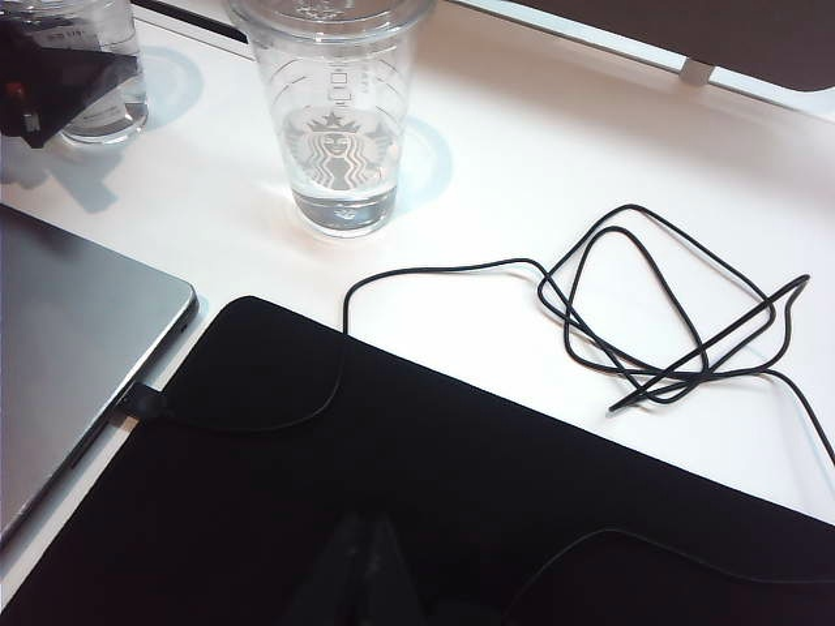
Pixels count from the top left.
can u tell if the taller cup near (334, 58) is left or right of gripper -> left
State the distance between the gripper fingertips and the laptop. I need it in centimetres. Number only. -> 27.4
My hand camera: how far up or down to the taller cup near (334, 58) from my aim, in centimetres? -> up by 4.0
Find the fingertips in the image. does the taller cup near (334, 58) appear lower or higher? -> higher
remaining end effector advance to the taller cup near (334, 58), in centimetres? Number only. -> 21.6
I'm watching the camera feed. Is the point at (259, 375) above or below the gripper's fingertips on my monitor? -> above
